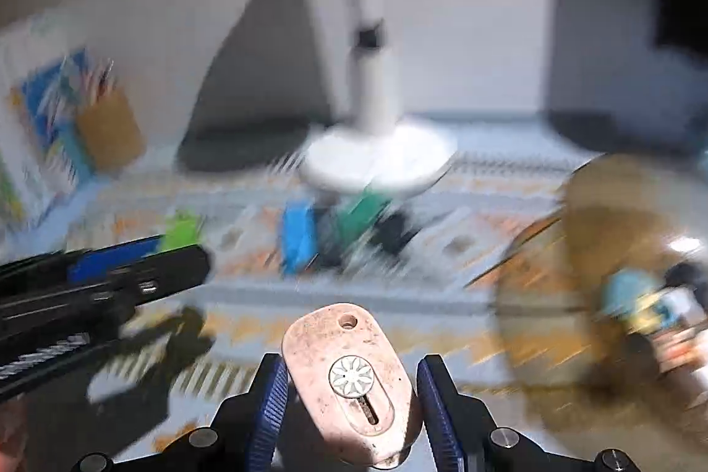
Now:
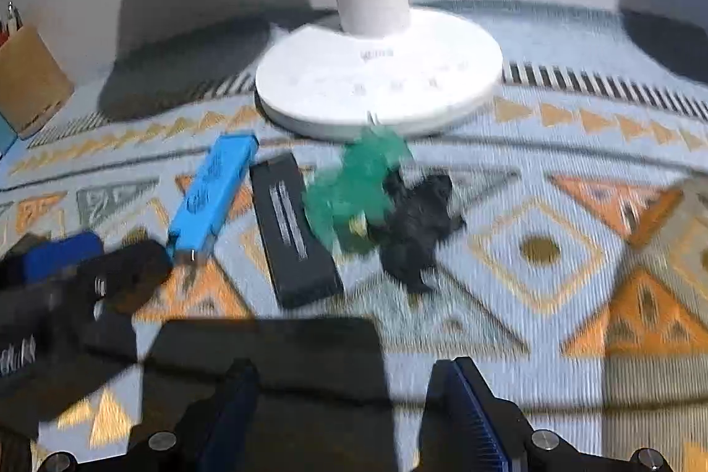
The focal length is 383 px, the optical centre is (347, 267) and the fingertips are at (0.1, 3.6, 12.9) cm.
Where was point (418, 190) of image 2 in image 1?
[392, 218]
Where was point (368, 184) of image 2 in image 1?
[362, 216]
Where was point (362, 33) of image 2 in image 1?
[370, 133]
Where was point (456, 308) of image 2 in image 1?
[407, 272]
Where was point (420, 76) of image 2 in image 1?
[405, 159]
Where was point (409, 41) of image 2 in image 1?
[399, 138]
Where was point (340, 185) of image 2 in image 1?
[344, 217]
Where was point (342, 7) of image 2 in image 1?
[359, 116]
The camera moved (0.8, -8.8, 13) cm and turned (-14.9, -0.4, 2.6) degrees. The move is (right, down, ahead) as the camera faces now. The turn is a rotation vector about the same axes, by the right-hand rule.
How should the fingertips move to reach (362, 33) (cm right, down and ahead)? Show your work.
Same point in image 1: (370, 133)
Lens distortion: too large to triangulate
Depth by eye ≈ 22.2 cm
Right of the camera ≈ 1.0 cm
Down from the camera ≈ -15.7 cm
From the fingertips = (right, down, depth) - fingertips = (1.0, -15.7, 22.2) - (0.1, 3.6, 12.9) = (0.9, -19.3, 9.3) cm
Would closing now pinch that exact spot? no
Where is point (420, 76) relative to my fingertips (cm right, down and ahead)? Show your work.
Same point in image 1: (405, 159)
Lens distortion: too large to triangulate
Depth by eye ≈ 18.9 cm
Right of the camera ≈ 4.0 cm
Down from the camera ≈ -10.5 cm
From the fingertips = (right, down, depth) - fingertips = (4.0, -10.5, 18.9) - (0.1, 3.6, 12.9) = (3.9, -14.1, 6.0) cm
Would closing now pinch that exact spot? no
